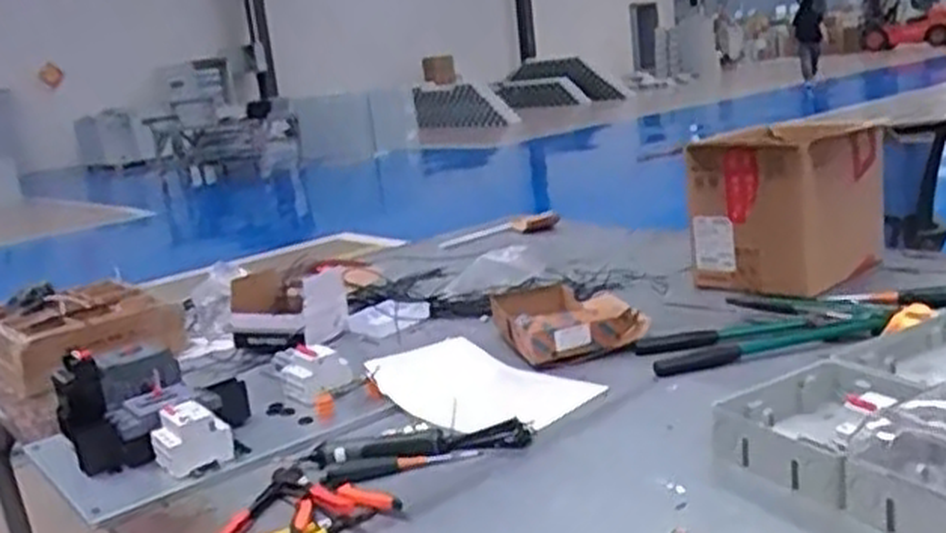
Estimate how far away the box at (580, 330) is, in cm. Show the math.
Edge pixels: (503, 339), (646, 314)
Actual span ~ 24.0 cm
Span in pixels = sqrt((646 - 503)**2 + (339 - 314)**2) = 145 px
Focal length ~ 890 px
Distance = focal length * actual span / span in pixels = 890 * 24.0 / 145 = 147.3 cm
